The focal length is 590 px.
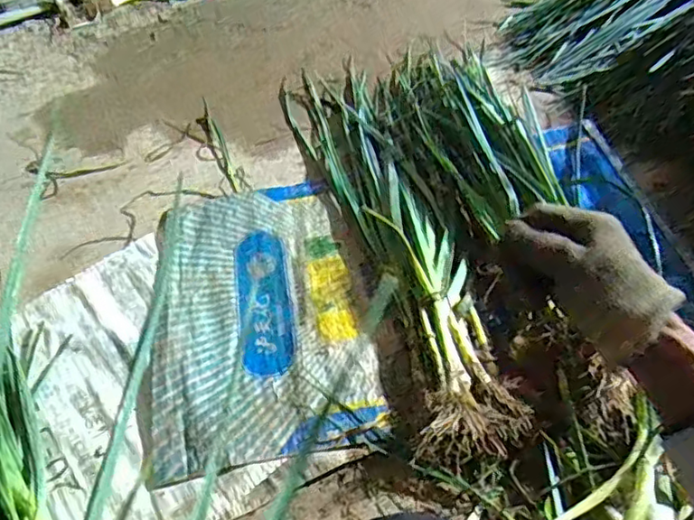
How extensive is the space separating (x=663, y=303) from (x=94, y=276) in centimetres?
99.0

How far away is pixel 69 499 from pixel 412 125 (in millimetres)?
942

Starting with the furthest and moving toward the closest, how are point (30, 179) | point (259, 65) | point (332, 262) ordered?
point (259, 65)
point (30, 179)
point (332, 262)

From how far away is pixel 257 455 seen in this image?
819mm

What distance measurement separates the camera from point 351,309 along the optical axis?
98.4 cm

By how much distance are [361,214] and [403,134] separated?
0.26m

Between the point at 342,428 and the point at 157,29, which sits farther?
the point at 157,29

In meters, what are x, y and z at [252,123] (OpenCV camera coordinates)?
(-0.224, -0.325, 1.412)

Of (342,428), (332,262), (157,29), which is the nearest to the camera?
(342,428)

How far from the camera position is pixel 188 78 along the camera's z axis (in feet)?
5.12

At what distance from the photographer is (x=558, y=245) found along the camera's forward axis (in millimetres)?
384

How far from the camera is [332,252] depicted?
108.3cm

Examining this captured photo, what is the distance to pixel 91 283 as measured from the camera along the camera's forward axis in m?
1.09

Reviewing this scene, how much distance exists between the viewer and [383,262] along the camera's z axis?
3.335 ft

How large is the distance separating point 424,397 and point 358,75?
96.8 cm

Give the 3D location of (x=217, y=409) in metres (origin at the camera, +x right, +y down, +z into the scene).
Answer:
(-0.191, 0.221, 0.878)

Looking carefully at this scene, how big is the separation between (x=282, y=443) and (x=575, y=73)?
1131 millimetres

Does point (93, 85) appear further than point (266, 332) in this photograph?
Yes

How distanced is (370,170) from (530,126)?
0.38 m

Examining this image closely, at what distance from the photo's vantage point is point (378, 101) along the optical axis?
1416 millimetres

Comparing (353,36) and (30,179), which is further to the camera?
(353,36)

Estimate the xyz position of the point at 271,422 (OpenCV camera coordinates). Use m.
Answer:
(-0.108, 0.234, 0.854)

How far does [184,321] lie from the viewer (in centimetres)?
98.7
